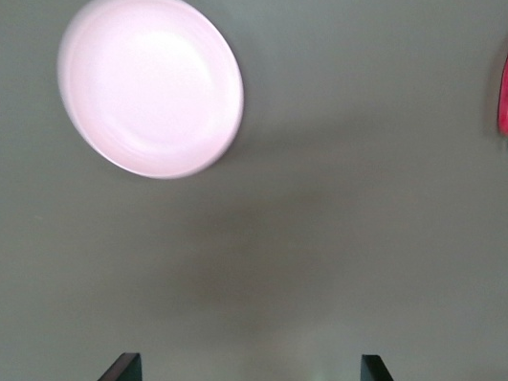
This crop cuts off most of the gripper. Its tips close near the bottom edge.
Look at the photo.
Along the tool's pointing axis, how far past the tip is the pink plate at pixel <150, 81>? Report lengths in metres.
0.278

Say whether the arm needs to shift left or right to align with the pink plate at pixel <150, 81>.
left

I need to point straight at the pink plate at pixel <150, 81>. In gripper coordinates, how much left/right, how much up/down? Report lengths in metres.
0.134 left / 0.200 up

